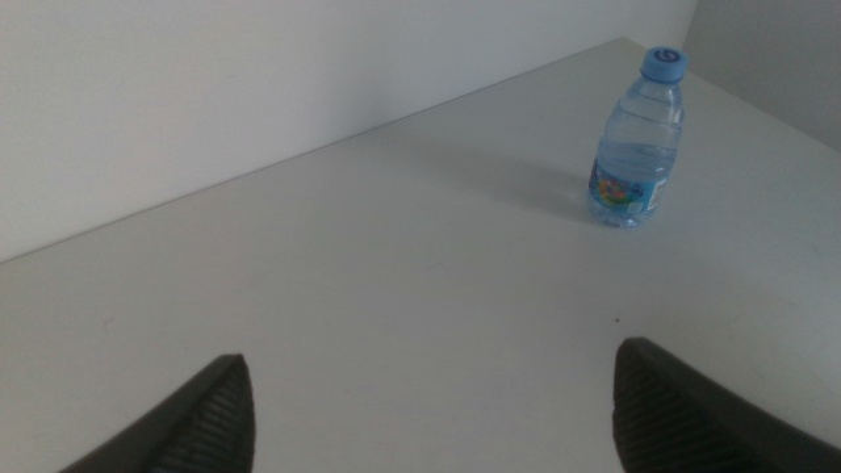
The gap from the gripper tips to the bottle is around 422 millimeters.
